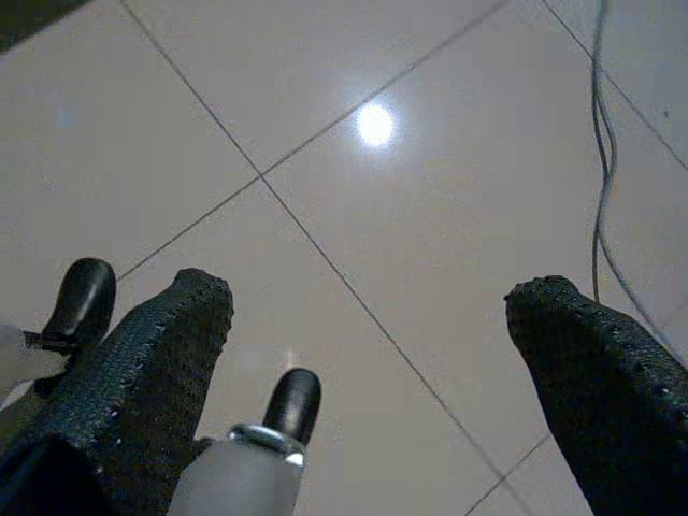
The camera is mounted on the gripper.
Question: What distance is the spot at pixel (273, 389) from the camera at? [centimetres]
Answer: It's 61.3 cm away.

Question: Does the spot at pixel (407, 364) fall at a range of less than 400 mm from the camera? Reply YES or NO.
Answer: NO.

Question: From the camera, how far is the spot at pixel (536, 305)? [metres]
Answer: Its depth is about 0.089 m.

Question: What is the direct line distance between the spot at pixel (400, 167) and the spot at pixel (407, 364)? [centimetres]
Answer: Around 31.0 cm.

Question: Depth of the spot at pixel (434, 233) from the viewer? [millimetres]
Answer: It's roughly 689 mm from the lens.

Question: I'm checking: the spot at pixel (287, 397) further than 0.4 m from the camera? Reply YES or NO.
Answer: YES.

